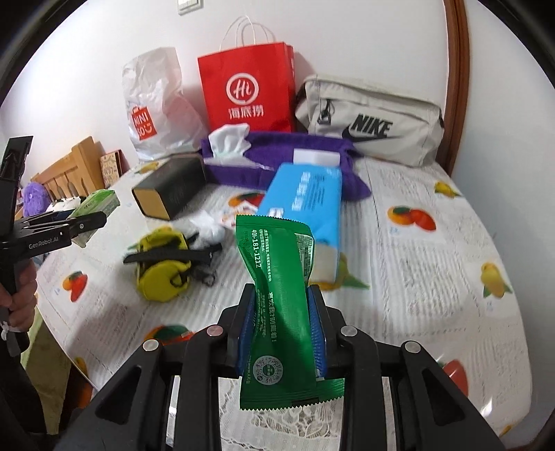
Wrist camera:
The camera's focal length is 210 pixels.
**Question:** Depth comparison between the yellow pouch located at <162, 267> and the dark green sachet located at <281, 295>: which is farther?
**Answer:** the yellow pouch

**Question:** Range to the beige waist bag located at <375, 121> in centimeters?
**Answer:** 39 centimeters

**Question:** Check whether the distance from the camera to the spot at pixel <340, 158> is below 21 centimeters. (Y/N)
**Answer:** N

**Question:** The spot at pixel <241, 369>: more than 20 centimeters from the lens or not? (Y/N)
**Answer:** N

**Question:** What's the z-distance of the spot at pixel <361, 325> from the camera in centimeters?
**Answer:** 18 centimeters

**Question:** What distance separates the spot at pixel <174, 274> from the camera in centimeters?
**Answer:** 20 centimeters

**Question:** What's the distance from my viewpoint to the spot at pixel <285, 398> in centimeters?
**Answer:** 8 centimeters

